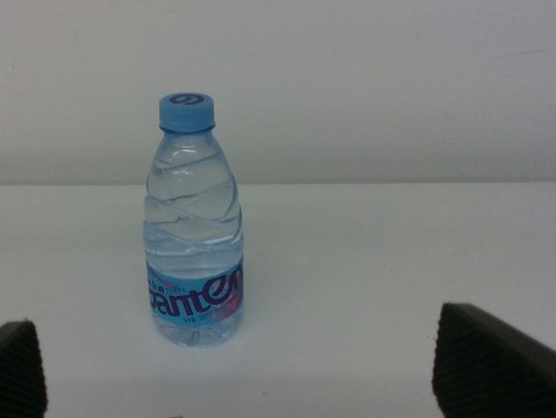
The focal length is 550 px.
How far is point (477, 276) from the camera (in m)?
0.44
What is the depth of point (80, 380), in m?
0.35
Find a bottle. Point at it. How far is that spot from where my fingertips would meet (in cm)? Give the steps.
Where the fingertips would meet: pixel (245, 370), depth ≈ 11.9 cm
Bottle: pixel (191, 229), depth ≈ 31.5 cm
Forward = object depth - fingertip depth = 31.5 - 11.9 = 19.6 cm
Right of the fingertips ≈ -1.9 cm
Down from the fingertips ≈ -2.8 cm
Distance = sqrt(forward^2 + right^2 + down^2) = sqrt(19.6^2 + (-1.9)^2 + (-2.8)^2) = 19.9 cm
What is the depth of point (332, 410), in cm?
32.4
